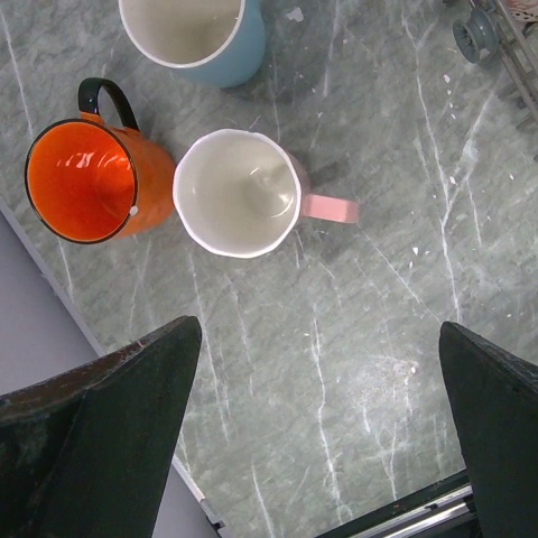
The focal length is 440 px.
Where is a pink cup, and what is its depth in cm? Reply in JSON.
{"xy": [241, 189], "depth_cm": 39.0}
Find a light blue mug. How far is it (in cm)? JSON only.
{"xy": [206, 39], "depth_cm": 37.2}
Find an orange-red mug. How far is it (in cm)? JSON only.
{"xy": [100, 179], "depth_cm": 38.7}
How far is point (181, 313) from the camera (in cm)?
41.9
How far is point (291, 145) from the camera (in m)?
0.381
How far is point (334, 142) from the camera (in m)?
0.377
